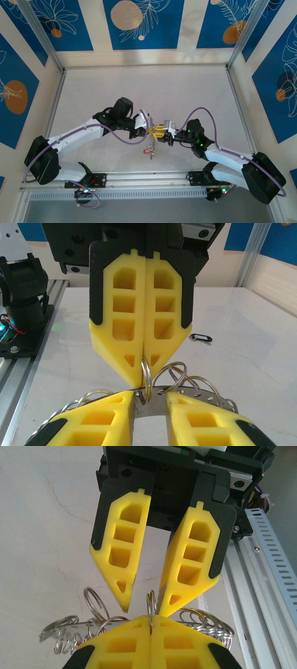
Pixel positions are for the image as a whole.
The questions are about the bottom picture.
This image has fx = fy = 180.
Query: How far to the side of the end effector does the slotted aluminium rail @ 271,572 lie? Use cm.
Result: 20.5 centimetres to the right.
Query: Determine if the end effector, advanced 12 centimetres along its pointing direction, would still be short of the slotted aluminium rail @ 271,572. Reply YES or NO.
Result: YES.
